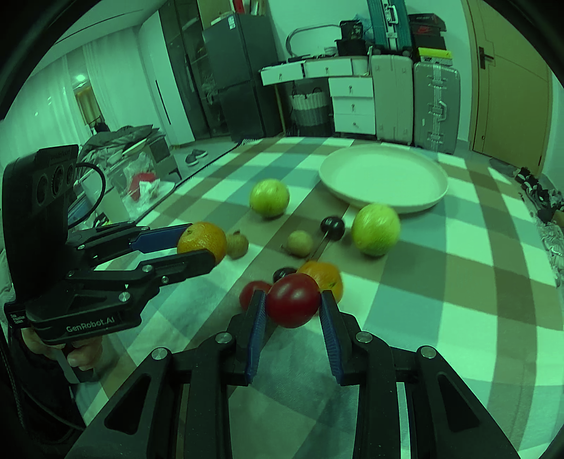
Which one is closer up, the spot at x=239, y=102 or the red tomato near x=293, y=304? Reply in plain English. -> Of the spot at x=239, y=102 and the red tomato near x=293, y=304, the camera is closer to the red tomato near x=293, y=304.
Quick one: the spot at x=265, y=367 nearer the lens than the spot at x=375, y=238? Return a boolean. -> True
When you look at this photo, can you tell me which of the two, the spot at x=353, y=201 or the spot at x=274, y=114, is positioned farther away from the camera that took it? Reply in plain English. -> Ranking the spot at x=353, y=201 and the spot at x=274, y=114 by depth, the farther comes out as the spot at x=274, y=114.
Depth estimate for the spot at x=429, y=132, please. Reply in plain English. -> The picture puts the spot at x=429, y=132 at a depth of 45.9 inches.
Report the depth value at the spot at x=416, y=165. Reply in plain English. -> Judging by eye, the spot at x=416, y=165 is 12.1 inches from the camera.
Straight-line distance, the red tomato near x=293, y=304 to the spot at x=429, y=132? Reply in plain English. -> The Euclidean distance from the red tomato near x=293, y=304 to the spot at x=429, y=132 measures 65.7 inches.
